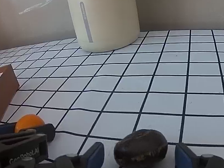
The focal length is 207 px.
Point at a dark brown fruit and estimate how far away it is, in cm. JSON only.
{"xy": [141, 151], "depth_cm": 12.9}
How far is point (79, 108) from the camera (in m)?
0.24
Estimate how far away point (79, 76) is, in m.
0.31
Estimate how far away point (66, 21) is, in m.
0.50
